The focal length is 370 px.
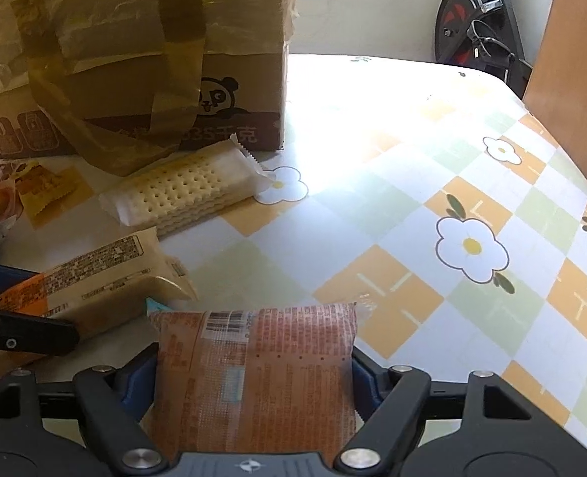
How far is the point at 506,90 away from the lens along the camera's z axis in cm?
44.7

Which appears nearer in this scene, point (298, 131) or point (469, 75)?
point (298, 131)

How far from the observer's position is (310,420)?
11.4 cm

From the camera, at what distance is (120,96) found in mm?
231

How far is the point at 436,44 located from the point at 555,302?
1491mm

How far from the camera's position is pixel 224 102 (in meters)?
0.254

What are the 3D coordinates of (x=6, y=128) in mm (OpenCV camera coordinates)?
(-252, -106, 252)

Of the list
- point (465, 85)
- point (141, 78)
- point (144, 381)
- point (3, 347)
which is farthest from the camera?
point (465, 85)

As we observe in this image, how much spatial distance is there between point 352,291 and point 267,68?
0.515ft

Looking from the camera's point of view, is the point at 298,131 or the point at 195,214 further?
the point at 298,131

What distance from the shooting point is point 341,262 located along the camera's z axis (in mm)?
236

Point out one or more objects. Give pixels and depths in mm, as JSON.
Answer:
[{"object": "tablecloth", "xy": [428, 229], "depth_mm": 264}, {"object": "puffy snack bag", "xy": [258, 368], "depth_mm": 123}, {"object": "big cardboard box", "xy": [113, 29], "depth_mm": 193}, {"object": "cracker pack", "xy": [183, 189], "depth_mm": 241}]

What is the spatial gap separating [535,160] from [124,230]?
16.18 inches

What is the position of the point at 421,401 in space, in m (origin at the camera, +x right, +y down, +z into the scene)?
(0.031, 0.037, 0.078)

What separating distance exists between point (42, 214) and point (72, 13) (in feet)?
0.509

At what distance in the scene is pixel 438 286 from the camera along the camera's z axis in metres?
0.234

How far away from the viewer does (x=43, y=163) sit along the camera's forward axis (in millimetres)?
276

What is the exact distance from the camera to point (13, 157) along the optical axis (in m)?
0.277
